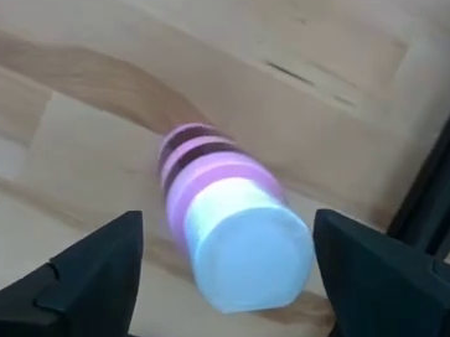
1. How far does the pink bottle at <242, 237> lie from the point of view of this shot? Use mm.
~85 millimetres.
